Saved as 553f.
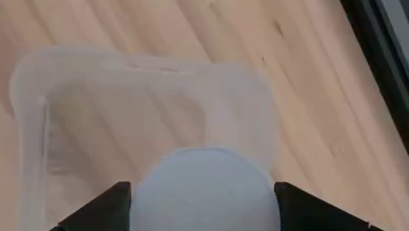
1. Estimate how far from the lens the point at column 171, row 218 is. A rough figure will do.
The distance between the camera and the point at column 171, row 218 comes out to 97 mm.
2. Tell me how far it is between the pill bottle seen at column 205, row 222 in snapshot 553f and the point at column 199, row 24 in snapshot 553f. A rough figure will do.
Straight-line distance, the pill bottle seen at column 205, row 222 in snapshot 553f to the point at column 199, row 24 in snapshot 553f: 200 mm.
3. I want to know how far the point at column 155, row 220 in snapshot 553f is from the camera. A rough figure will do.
The camera is separated from the point at column 155, row 220 in snapshot 553f by 97 mm.
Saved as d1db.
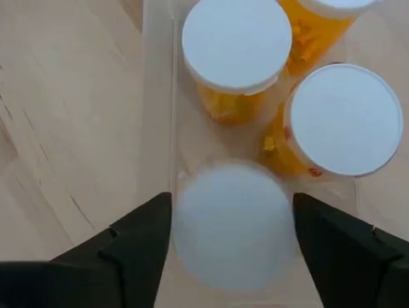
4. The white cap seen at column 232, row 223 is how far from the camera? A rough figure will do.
The camera sees the white cap seen at column 232, row 223 at a depth of 93 mm.
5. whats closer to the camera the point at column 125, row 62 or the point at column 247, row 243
The point at column 125, row 62 and the point at column 247, row 243 differ in depth, and the closer of them is the point at column 247, row 243.
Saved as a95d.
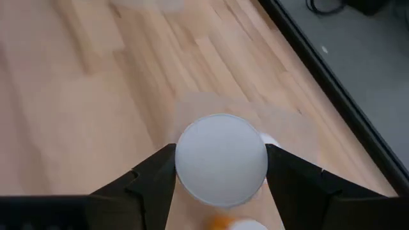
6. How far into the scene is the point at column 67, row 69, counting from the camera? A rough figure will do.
The depth of the point at column 67, row 69 is 258 mm.
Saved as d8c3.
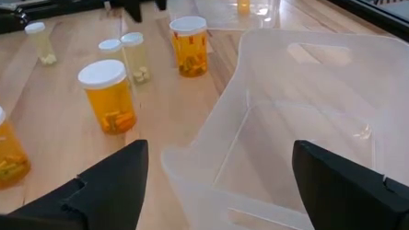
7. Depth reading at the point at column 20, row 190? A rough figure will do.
The depth of the point at column 20, row 190 is 257 mm.
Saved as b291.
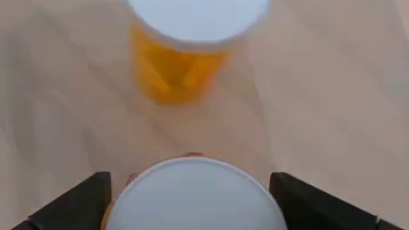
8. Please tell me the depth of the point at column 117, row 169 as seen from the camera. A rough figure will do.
The camera sees the point at column 117, row 169 at a depth of 166 mm.
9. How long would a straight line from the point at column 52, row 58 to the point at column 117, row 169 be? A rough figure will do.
The distance of the point at column 52, row 58 from the point at column 117, row 169 is about 62 mm.
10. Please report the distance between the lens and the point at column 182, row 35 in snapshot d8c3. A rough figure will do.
Seen from the camera, the point at column 182, row 35 in snapshot d8c3 lies at a depth of 347 mm.
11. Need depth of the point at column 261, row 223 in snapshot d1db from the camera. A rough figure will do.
Relative to the camera, the point at column 261, row 223 in snapshot d1db sits at a depth of 93 mm.
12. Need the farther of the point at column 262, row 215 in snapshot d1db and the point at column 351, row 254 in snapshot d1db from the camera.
Depth comparison of the point at column 262, row 215 in snapshot d1db and the point at column 351, row 254 in snapshot d1db: the farther is the point at column 262, row 215 in snapshot d1db.
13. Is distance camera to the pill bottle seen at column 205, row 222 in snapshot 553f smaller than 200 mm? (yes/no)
Yes
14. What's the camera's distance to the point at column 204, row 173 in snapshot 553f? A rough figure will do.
In camera coordinates, the point at column 204, row 173 in snapshot 553f has a depth of 103 mm.
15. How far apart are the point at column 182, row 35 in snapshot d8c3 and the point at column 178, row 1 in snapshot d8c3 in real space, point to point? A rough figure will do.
The point at column 182, row 35 in snapshot d8c3 and the point at column 178, row 1 in snapshot d8c3 are 163 mm apart.
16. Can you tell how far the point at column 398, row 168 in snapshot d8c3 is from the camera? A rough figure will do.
The camera is separated from the point at column 398, row 168 in snapshot d8c3 by 230 mm.
